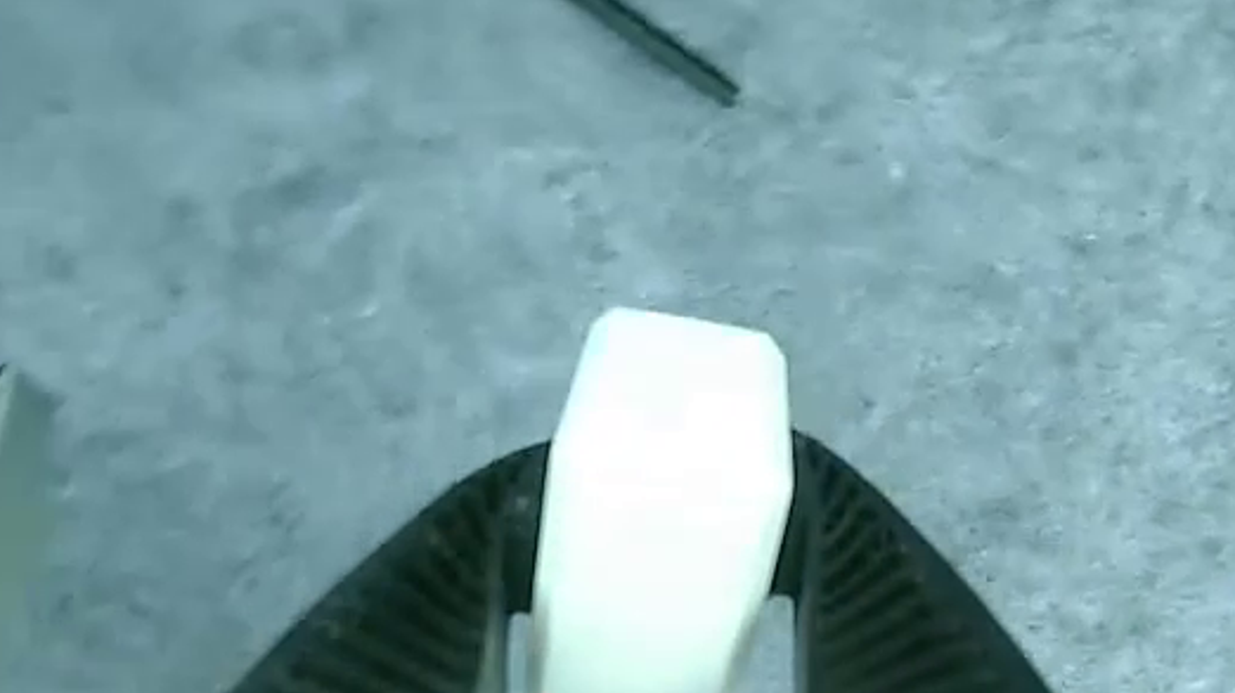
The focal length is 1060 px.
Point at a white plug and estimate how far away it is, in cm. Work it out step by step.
Position in the image: (670, 462)
Endpoints: (537, 558), (765, 596)
Size in pixels = sqrt((765 - 537)^2 + (596 - 558)^2) = 231 px
True size: about 2.2 cm
Distance = focal length * true size / size in pixels = 1060 * 2.2 / 231 = 10.1 cm
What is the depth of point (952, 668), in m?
0.090
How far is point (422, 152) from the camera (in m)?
0.184
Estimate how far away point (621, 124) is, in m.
0.182
